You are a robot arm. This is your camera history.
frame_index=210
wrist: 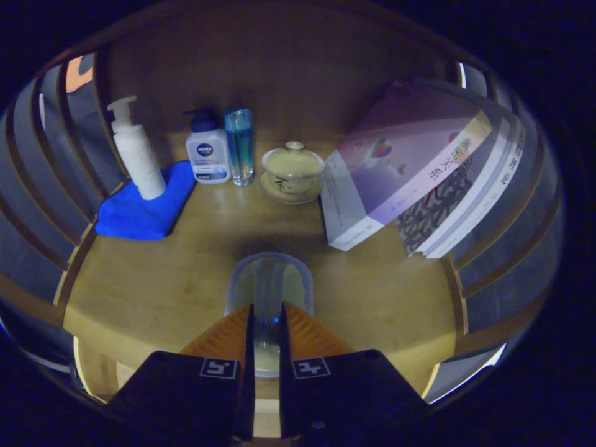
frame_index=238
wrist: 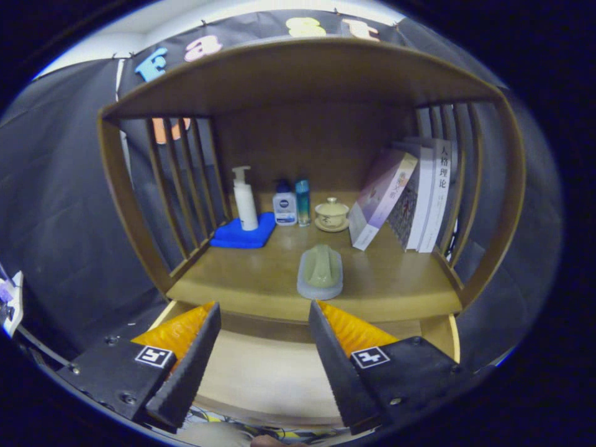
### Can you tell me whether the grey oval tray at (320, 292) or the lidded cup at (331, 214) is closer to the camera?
the grey oval tray

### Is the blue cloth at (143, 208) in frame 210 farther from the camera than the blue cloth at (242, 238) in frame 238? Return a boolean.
false

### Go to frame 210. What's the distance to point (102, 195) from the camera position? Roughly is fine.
approx. 8 in

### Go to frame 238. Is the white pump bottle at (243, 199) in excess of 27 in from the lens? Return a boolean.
false

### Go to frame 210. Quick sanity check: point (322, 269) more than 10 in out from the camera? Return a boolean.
false

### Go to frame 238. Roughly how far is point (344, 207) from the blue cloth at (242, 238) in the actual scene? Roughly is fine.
approx. 10 in

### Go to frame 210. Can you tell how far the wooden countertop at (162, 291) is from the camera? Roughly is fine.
approx. 6 in

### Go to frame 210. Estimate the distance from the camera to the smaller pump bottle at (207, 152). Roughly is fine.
approx. 9 in

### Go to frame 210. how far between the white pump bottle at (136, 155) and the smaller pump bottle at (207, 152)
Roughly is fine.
approx. 4 in

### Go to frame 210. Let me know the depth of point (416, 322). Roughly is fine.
approx. 7 in

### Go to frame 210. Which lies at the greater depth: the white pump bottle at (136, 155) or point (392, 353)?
the white pump bottle at (136, 155)

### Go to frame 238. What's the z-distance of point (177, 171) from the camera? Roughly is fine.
approx. 14 in

